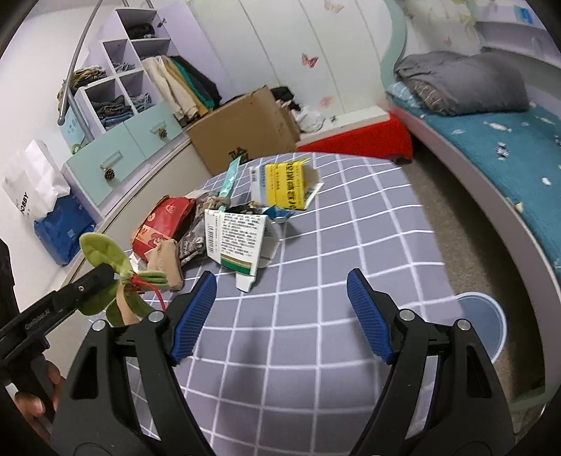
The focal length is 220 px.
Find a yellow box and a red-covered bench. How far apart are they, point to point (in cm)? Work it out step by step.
Yellow box: at (284, 186), depth ≈ 26.2 cm
Red-covered bench: at (368, 140), depth ≈ 129.4 cm
Offset in the image plane ≈ 73.5 cm
Depth offset = 129.4 - 26.2 = 103.2 cm
Straight-line distance = √(offset in the image plane² + depth offset²) = √(73.5² + 103.2²) = 126.7 cm
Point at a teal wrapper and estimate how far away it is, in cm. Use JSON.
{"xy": [230, 179], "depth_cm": 28.9}
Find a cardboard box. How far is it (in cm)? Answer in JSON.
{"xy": [245, 130], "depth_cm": 100.0}
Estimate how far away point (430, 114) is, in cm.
88.9
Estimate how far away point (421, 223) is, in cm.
16.9
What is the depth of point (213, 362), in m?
0.146
